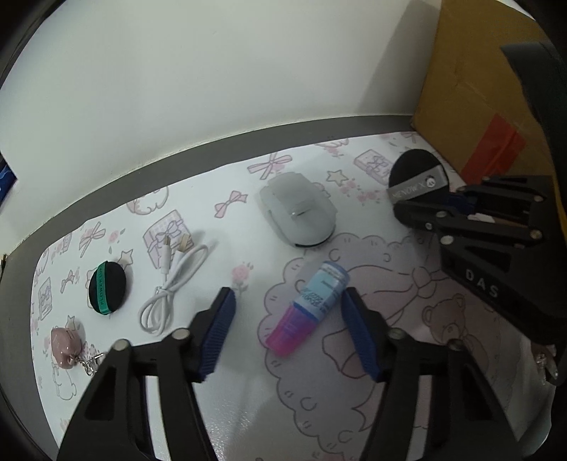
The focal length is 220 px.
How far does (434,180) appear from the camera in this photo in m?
0.114

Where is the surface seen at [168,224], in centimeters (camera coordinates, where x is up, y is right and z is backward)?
(0.8, -9.5, -15.3)

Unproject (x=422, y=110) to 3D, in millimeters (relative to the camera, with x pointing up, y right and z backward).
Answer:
(155, 167, -201)

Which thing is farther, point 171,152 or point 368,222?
point 171,152

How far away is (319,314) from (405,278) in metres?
0.069

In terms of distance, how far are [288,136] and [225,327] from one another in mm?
185

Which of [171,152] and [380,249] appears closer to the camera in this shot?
[380,249]

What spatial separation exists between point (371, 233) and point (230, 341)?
118 mm

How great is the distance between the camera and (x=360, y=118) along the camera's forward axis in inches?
9.22

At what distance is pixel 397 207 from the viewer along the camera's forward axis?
5.71 inches

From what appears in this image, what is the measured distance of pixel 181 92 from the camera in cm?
14.9

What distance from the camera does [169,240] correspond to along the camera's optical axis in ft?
0.434

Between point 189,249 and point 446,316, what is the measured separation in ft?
0.617

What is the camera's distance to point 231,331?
0.377ft

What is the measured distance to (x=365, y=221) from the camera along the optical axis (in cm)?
15.4

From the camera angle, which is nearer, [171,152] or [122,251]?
[122,251]

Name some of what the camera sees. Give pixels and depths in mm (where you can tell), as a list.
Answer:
- white USB cable [174, 284]
- pink keychain charm [66, 346]
- cardboard box [471, 89]
- grey mouse [298, 209]: 143 mm
- patterned mat [354, 408]: 90 mm
- green band [101, 288]

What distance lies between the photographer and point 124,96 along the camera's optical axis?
0.406 feet
